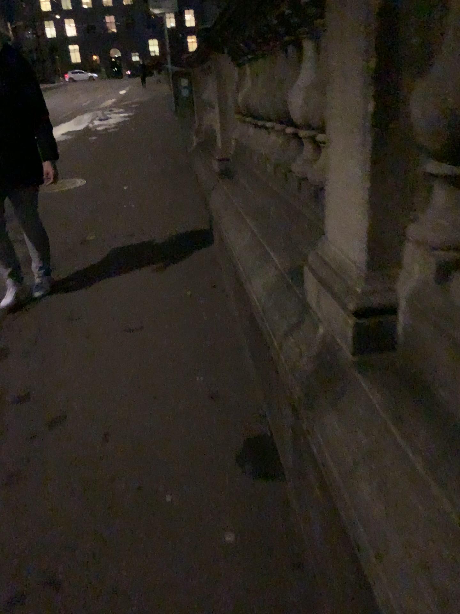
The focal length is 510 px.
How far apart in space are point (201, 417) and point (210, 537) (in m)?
0.58

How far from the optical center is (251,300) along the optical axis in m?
2.02

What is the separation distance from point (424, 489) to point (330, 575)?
461 millimetres

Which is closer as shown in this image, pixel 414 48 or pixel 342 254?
pixel 414 48

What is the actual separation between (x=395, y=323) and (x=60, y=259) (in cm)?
342

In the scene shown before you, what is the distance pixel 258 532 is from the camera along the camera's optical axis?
1.56 m

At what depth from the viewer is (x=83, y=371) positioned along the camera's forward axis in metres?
2.51

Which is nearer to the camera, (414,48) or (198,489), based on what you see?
(414,48)

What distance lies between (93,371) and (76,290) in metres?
1.13

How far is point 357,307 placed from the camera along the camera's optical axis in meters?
1.21

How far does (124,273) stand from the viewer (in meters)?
3.68

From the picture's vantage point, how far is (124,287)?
135 inches

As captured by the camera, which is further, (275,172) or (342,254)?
(275,172)

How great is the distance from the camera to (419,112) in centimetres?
100

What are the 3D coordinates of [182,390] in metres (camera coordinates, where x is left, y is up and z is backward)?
(0.21, -0.41, -2.28)

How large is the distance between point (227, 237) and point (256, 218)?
0.69ft

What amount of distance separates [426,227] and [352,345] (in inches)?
12.4

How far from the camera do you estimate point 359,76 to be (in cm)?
108

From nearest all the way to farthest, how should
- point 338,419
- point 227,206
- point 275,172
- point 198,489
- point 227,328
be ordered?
point 338,419
point 198,489
point 275,172
point 227,328
point 227,206

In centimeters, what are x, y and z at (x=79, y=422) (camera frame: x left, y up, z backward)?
(63, -52, -215)

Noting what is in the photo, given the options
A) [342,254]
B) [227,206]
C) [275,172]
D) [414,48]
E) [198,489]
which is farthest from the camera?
[227,206]

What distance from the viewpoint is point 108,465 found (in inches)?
74.7

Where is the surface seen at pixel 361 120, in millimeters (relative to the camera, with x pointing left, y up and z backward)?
(-285, 387, -1092)
